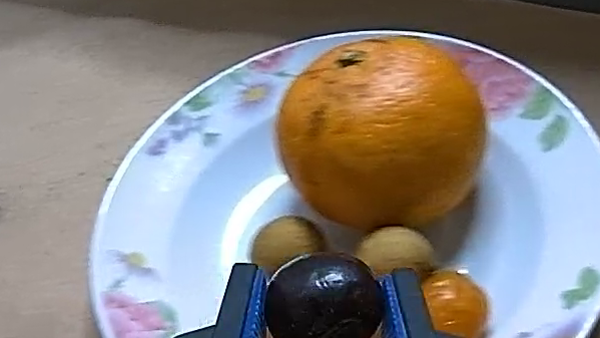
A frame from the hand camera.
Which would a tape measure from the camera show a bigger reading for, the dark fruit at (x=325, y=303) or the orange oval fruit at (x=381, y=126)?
the orange oval fruit

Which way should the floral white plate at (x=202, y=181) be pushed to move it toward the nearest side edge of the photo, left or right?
left

